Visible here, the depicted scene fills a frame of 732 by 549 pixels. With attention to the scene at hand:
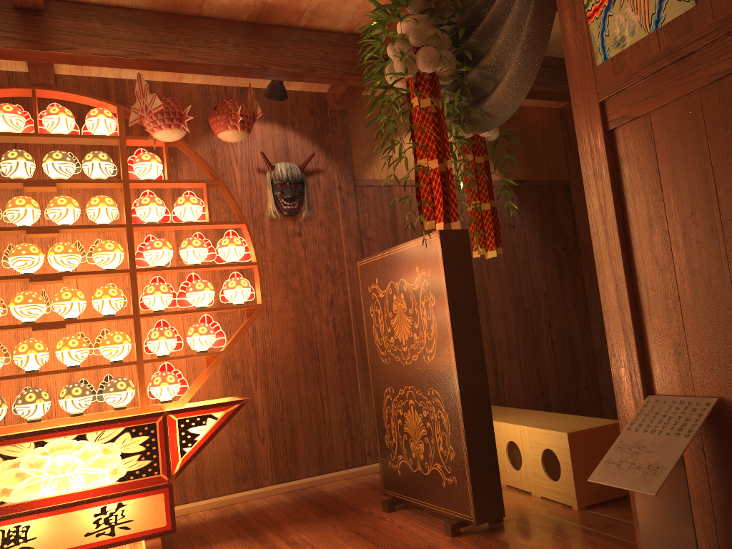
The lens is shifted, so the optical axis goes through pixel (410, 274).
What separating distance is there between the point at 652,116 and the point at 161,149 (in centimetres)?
292

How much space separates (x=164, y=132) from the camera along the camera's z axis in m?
2.95

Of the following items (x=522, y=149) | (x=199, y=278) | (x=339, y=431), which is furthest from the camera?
(x=522, y=149)

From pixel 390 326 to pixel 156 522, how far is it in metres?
1.37

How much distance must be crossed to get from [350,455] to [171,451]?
4.56 feet

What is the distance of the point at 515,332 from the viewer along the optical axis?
4.72m

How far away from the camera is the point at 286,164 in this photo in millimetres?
4047

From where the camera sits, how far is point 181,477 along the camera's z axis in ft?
11.8

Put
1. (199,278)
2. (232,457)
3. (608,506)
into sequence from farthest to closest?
(232,457)
(199,278)
(608,506)

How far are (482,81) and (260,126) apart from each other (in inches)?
71.8

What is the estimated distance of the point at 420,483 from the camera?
2.86 meters

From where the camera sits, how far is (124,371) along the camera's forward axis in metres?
3.53

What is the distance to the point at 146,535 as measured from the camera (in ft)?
9.18

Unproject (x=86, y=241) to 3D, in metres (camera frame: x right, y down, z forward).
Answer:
(-1.81, -0.18, 3.53)

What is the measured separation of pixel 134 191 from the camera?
12.1 feet

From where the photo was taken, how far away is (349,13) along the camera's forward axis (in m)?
3.31

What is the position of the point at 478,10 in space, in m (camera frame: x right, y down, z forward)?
(0.30, -1.14, 2.74)

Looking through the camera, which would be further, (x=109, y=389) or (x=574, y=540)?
(x=109, y=389)

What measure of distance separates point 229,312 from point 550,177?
273cm

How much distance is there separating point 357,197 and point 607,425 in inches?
89.5

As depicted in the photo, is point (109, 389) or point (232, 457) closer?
point (109, 389)

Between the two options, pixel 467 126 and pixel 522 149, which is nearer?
pixel 467 126

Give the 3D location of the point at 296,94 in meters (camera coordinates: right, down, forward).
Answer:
(-0.76, -1.20, 4.21)
